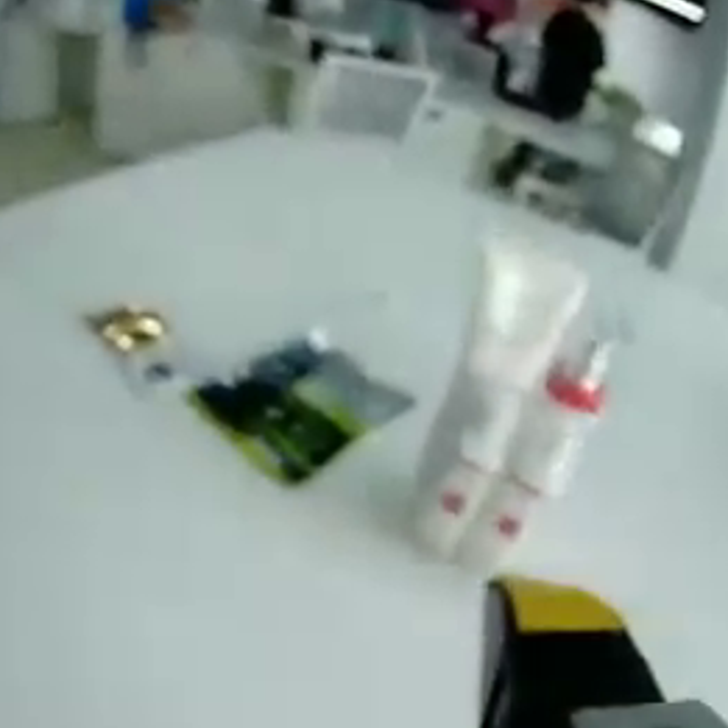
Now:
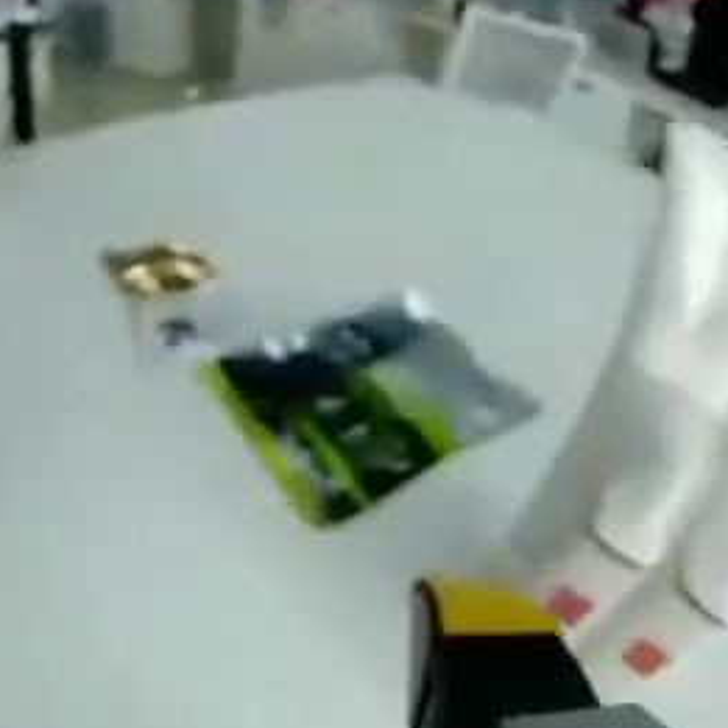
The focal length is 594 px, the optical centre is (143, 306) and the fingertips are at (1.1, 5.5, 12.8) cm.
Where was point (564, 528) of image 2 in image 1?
[443, 460]
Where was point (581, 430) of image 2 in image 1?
[445, 409]
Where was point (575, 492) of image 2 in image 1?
[446, 440]
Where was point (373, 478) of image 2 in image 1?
[314, 454]
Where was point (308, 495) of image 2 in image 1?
[272, 470]
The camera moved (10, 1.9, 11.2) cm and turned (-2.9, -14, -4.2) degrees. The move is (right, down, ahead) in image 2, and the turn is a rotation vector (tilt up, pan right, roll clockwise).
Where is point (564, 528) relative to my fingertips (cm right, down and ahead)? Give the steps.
Match in image 1: (443, 460)
Lens distortion: too large to triangulate
Estimated depth ≈ 14.4 cm
Right of the camera ≈ 13.4 cm
Down from the camera ≈ 7.1 cm
Offset = (right, down, depth) - fingertips = (13.4, 7.1, 14.4) - (1.1, 5.5, 12.8) = (12.3, 1.6, 1.6) cm
Is that point where the fingertips would close? no
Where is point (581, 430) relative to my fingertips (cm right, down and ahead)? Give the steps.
Match in image 1: (445, 409)
Lens distortion: too large to triangulate
Estimated depth ≈ 15.7 cm
Right of the camera ≈ 14.8 cm
Down from the camera ≈ 4.2 cm
Offset = (right, down, depth) - fingertips = (14.8, 4.2, 15.7) - (1.1, 5.5, 12.8) = (13.7, -1.3, 2.9) cm
Is that point where the fingertips would close? no
